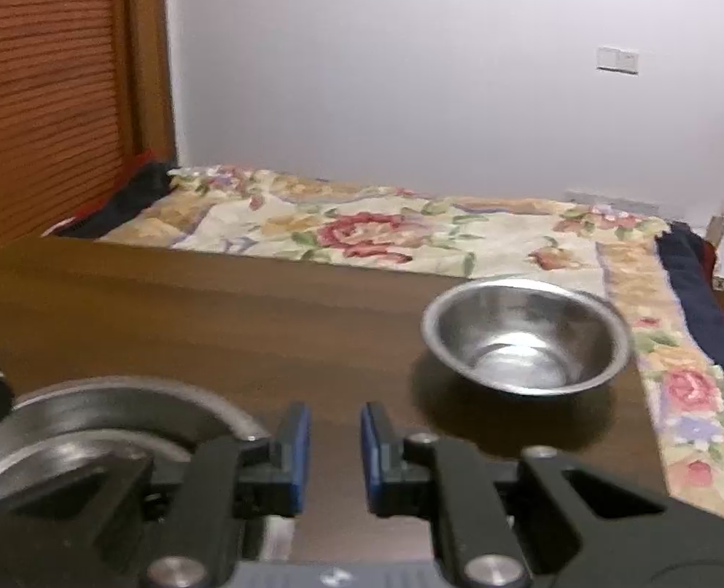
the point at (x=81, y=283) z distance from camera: 0.5 meters
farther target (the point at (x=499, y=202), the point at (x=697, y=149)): the point at (x=697, y=149)
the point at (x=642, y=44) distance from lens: 1.8 meters
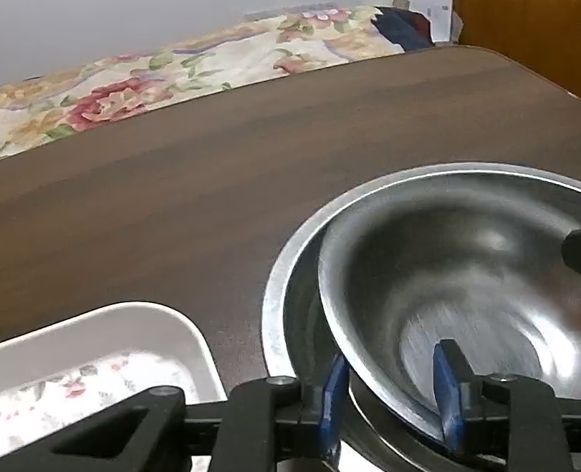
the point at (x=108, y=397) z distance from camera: 0.2 meters
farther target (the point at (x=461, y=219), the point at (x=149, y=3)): the point at (x=149, y=3)
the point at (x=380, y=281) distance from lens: 0.2 meters
